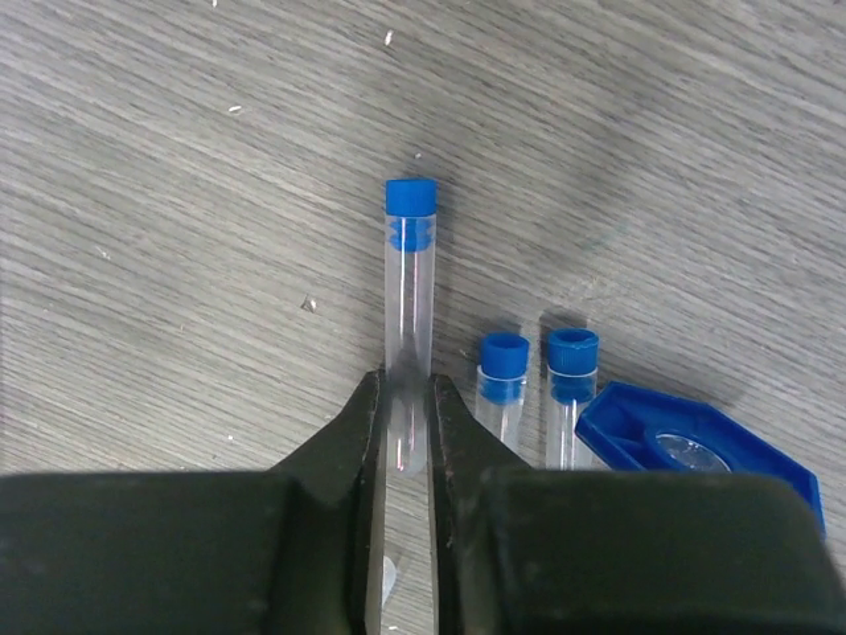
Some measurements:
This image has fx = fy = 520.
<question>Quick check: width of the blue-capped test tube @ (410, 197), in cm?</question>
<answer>1.2 cm.</answer>
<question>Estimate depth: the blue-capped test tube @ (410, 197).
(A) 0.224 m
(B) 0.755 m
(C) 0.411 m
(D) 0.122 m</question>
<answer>(D) 0.122 m</answer>
